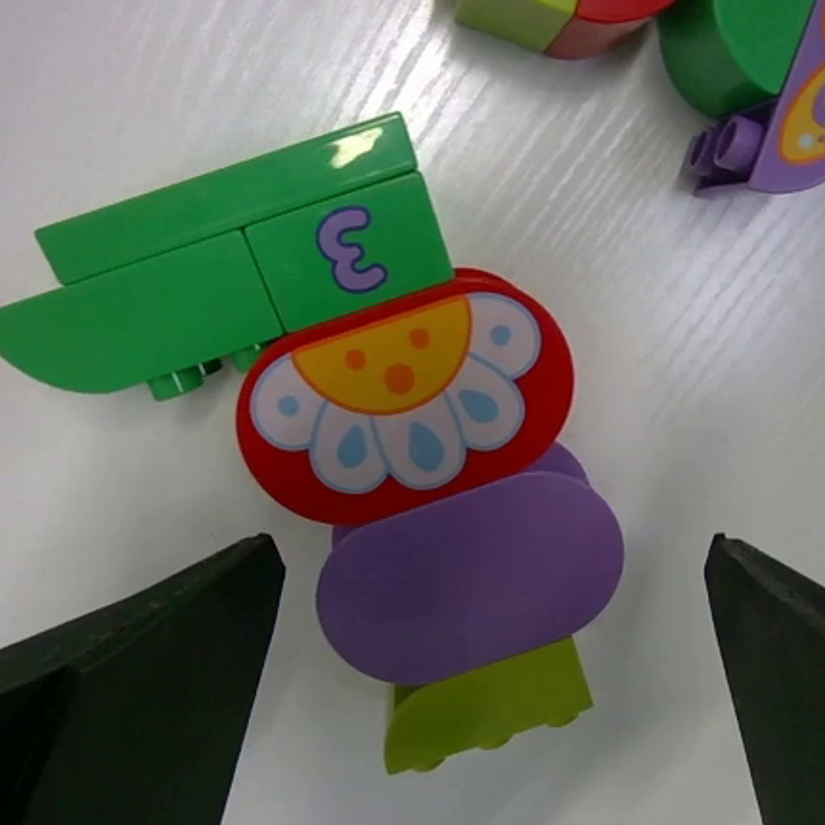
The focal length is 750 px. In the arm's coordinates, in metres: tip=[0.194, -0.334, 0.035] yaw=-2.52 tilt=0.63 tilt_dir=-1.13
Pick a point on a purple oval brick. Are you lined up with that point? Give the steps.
Purple oval brick: pixel (454, 584)
Spot straight below the gripper: (490, 553)
Gap right in the picture ≈ -0.007 m
Gap up in the picture ≈ -0.006 m
Picture right, in the arm's axes = (cos(yaw), sin(yaw)) = (cos(-2.52), sin(-2.52)) = (-0.813, -0.582)
Picture up, in the arm's axes = (-sin(yaw), cos(yaw)) = (0.582, -0.813)
Move = gap right × picture right + gap up × picture up = -0.007 × (-0.813, -0.582) + (-0.006) × (0.582, -0.813) = (0.002, 0.009) m
New position = tip + move = (0.194, -0.334) + (0.002, 0.009) = (0.196, -0.325) m
Distance to move = √(0.002² + 0.009²) = 0.009 m
Lined up (within 0.02 m)? 0.009 < 0.02, so yes
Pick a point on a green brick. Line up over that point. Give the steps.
Green brick: pixel (207, 205)
Spot straight below the gripper: (490, 553)
Gap right in the picture ≈ -0.045 m
Gap up in the picture ≈ 0.066 m
Picture right, in the arm's axes = (cos(yaw), sin(yaw)) = (cos(-2.52), sin(-2.52)) = (-0.813, -0.582)
Picture up, in the arm's axes = (-sin(yaw), cos(yaw)) = (0.582, -0.813)
Move = gap right × picture right + gap up × picture up = -0.045 × (-0.813, -0.582) + 0.066 × (0.582, -0.813) = (0.075, -0.027) m
New position = tip + move = (0.194, -0.334) + (0.075, -0.027) = (0.269, -0.361) m
Distance to move = √(0.075² + (-0.027)²) = 0.080 m
Lined up already (within 0.02 m)? 0.080 ≥ 0.02, so no
